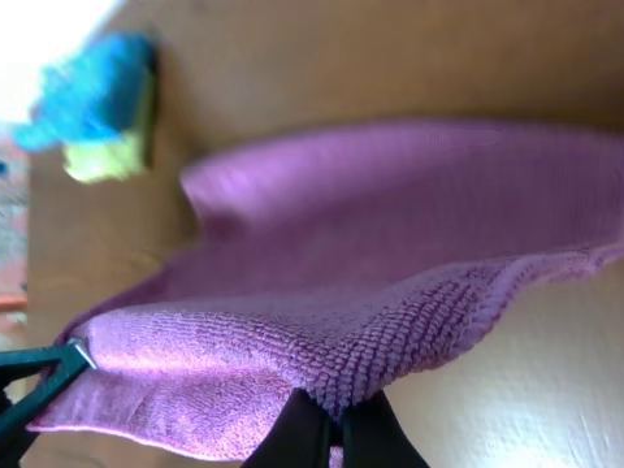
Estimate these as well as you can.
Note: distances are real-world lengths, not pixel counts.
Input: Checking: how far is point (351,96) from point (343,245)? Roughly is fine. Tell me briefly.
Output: Approximately 99 millimeters.
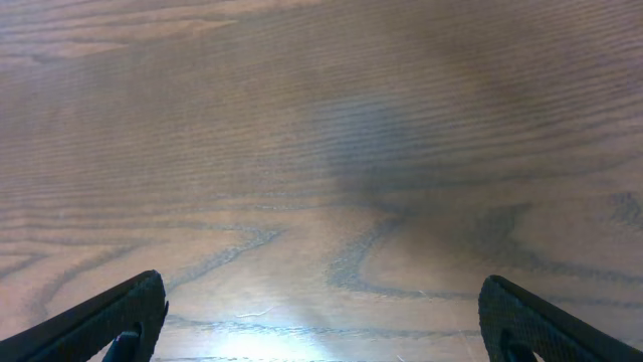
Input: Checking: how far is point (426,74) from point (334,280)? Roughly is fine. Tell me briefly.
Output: Approximately 157 millimeters.
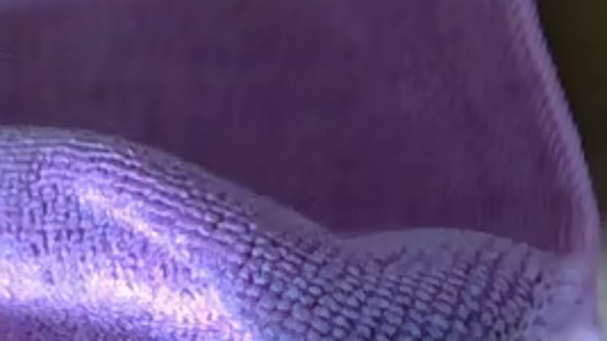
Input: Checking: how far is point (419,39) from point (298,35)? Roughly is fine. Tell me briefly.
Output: Approximately 30 millimeters.
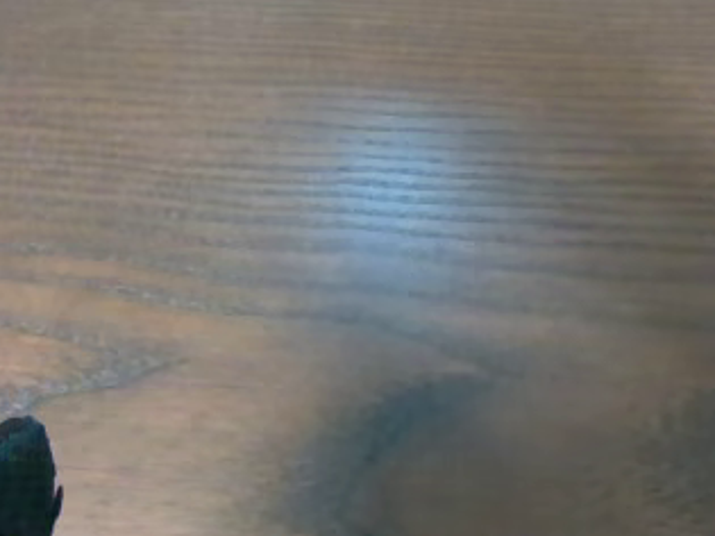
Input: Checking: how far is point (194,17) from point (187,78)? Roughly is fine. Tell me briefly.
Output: Approximately 27 millimeters.
